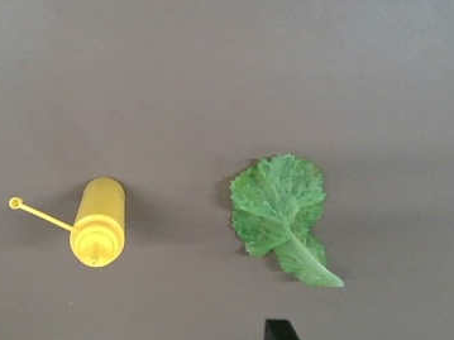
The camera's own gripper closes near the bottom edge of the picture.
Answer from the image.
<question>In this image, how far are the gripper's fingertips from the leaf (cm)? Number only.</question>
<answer>41.3</answer>
<question>What's the depth to the yellow squeeze bottle (cm)? Number only.</question>
<answer>41.3</answer>
<question>Is the robot's tool lined up with the yellow squeeze bottle, allowing 2 cm of error? True or false?</question>
<answer>False.</answer>
